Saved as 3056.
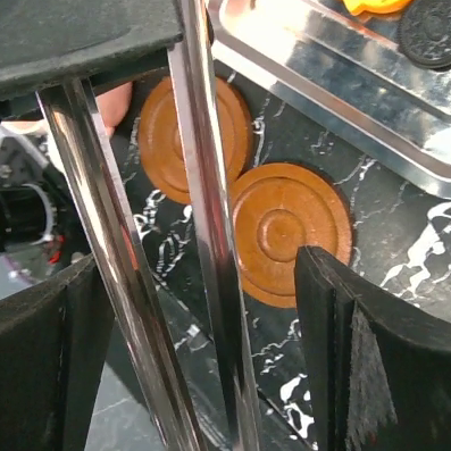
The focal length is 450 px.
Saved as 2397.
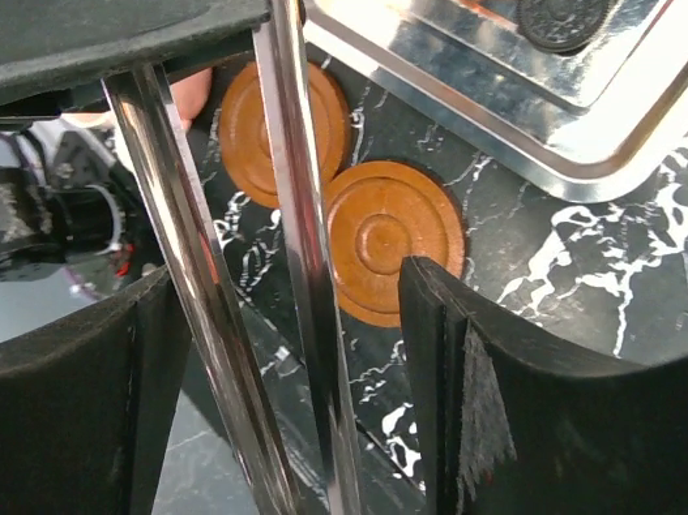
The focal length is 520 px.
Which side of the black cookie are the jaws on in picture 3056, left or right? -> left
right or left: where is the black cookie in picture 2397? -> right
